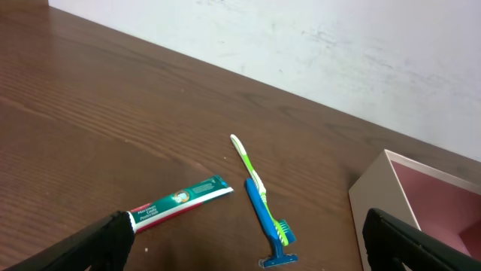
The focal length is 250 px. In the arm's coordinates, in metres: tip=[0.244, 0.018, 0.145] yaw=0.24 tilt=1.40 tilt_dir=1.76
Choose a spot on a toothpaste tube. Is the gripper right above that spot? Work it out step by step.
Toothpaste tube: at (159, 211)
Where the gripper would land: below the picture
Offset right in the picture ≈ -0.039 m
Offset up in the picture ≈ 0.092 m
Picture right, in the arm's axes = (cos(yaw), sin(yaw)) = (cos(0.24), sin(0.24)) = (0.971, 0.238)
Picture up, in the arm's axes = (-sin(yaw), cos(yaw)) = (-0.238, 0.971)
Move = offset right * picture right + offset up * picture up = -0.039 * (0.971, 0.238) + 0.092 * (-0.238, 0.971) = (-0.060, 0.080) m
New position = tip + move = (0.244, 0.018) + (-0.060, 0.080) = (0.184, 0.098) m
Distance to move = sqrt((-0.060)^2 + 0.080^2) = 0.100 m
Lined up (within 0.02 m)? 0.100 >= 0.02, so no
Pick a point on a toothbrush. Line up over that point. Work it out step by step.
Toothbrush: at (284, 232)
Where the gripper would land: below the picture
Offset right in the picture ≈ 0.096 m
Offset up in the picture ≈ 0.099 m
Picture right, in the arm's axes = (cos(yaw), sin(yaw)) = (cos(0.24), sin(0.24)) = (0.971, 0.238)
Picture up, in the arm's axes = (-sin(yaw), cos(yaw)) = (-0.238, 0.971)
Move = offset right * picture right + offset up * picture up = 0.096 * (0.971, 0.238) + 0.099 * (-0.238, 0.971) = (0.070, 0.119) m
New position = tip + move = (0.244, 0.018) + (0.070, 0.119) = (0.314, 0.137) m
Distance to move = sqrt(0.070^2 + 0.119^2) = 0.138 m
Lined up to begin with (within 0.02 m)? 0.138 >= 0.02, so no
